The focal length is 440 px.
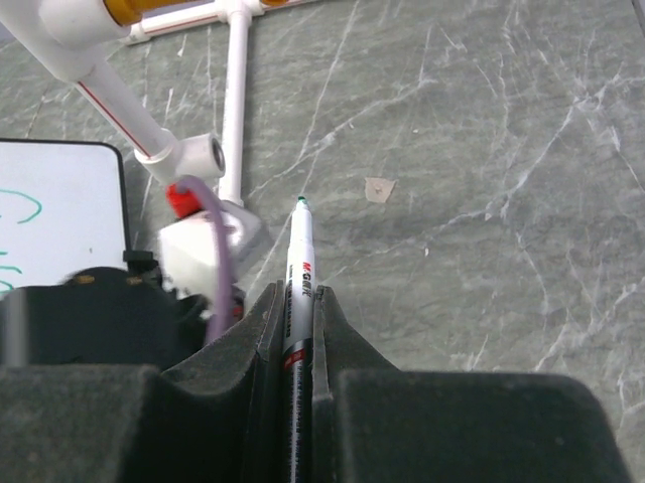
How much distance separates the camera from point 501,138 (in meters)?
0.487

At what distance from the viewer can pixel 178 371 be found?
0.077m

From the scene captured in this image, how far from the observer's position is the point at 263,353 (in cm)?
9.0

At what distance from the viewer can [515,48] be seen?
535 mm

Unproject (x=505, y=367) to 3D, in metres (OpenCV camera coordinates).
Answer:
(0.163, 0.113, 0.391)

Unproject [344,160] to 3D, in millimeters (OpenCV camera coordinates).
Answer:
(25, -95, 514)

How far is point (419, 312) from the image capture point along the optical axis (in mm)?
425

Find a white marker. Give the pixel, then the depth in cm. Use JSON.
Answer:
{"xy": [301, 262], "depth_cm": 15.2}

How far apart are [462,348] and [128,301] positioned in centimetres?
30.9

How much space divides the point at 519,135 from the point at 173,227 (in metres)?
0.394

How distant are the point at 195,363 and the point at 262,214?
1.404 ft

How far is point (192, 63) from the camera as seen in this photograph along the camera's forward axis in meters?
0.631

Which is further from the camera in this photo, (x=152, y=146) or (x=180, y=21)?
(x=180, y=21)

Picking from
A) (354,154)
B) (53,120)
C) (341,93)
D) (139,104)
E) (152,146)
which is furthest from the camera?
(53,120)

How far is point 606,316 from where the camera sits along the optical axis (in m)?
0.393

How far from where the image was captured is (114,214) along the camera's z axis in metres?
0.495

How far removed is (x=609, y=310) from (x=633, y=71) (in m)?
0.288

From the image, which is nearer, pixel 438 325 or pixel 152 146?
pixel 152 146
